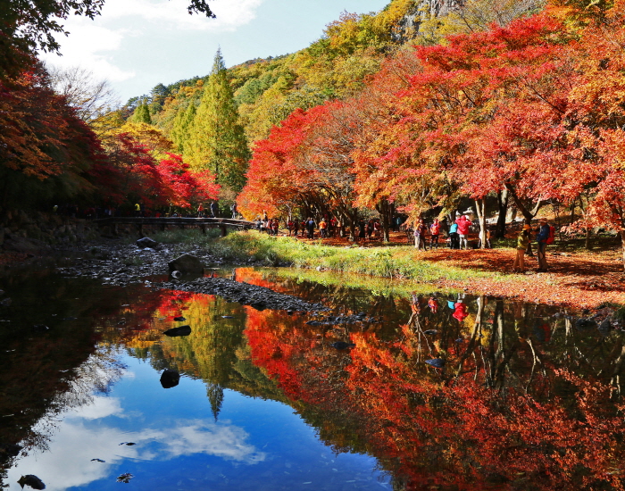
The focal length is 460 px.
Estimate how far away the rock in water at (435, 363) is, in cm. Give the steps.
Edge pixels: (425, 363), (445, 363)
True size ≈ 30.6 cm
Apparent size = 445 - 425 = 20 px
Distance from the camera = focal length · true size / apparent size = 460 · 30.6 / 20 = 703.8 cm
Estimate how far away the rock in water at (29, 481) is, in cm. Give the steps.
Edge pixels: (17, 482), (45, 485)
True size ≈ 25.2 cm
Apparent size = √((45 - 17)² + (485 - 482)²) = 28 px
Distance from the camera = focal length · true size / apparent size = 460 · 25.2 / 28 = 414.0 cm
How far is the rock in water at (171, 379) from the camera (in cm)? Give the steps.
Edge pixels: (160, 378), (179, 378)
True size ≈ 28.6 cm
Apparent size = 179 - 160 = 19 px
Distance from the camera = focal length · true size / apparent size = 460 · 28.6 / 19 = 692.4 cm
